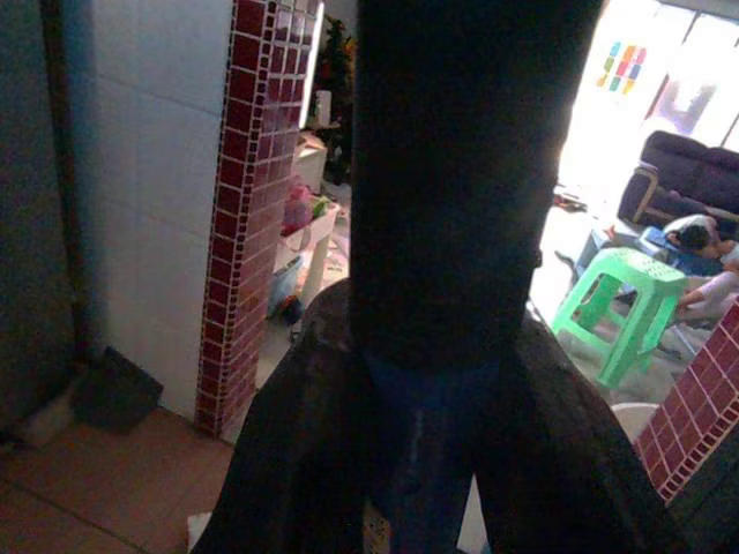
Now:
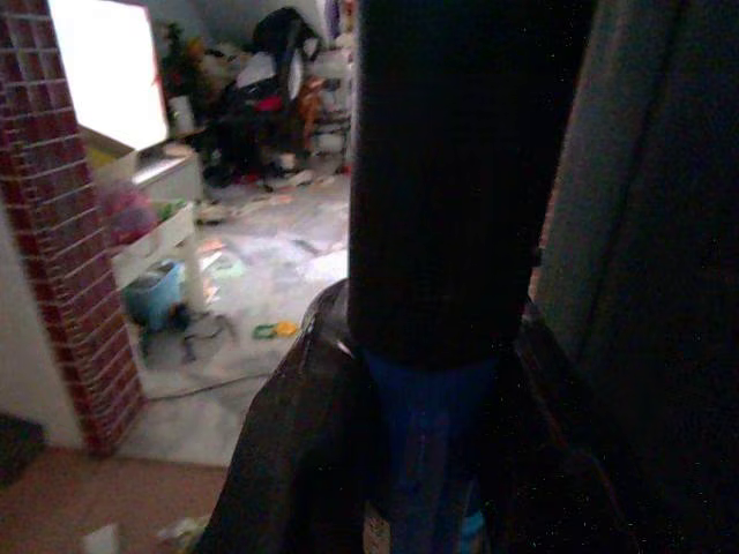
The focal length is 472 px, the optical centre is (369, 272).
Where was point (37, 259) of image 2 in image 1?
[229, 240]
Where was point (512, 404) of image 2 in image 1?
on the gripper
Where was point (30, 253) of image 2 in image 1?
[225, 233]
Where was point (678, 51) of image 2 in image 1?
out of view
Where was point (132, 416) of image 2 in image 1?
[241, 402]
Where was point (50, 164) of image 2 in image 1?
[270, 154]
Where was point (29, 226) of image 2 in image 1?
[236, 209]
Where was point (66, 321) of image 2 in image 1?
[230, 303]
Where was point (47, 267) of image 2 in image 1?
[235, 249]
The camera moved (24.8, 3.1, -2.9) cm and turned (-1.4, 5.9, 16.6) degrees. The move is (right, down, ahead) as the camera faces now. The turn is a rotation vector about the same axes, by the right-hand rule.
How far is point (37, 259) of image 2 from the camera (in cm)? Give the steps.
In image 1: (229, 240)
Lens distortion: small
Without the rotation = (229, 240) rotated by (1.4, -5.9, -16.6) degrees = (170, 277)
Parallax in x = 170 - 37 = 133 px
Pixels from centre = 170 - 369 = -199 px
Depth = (focal length · move right - pixels from centre · move ahead) / parallax = (472 · 24.8 - (-199) · (-2.9)) / 133 = (11705.6 - 577.1) / 133 = 11128.5 / 133 = 83.7 cm
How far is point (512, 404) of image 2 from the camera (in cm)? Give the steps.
In image 1: it moves with the camera, so can't triangulate
Depth ≈ 6.6 cm
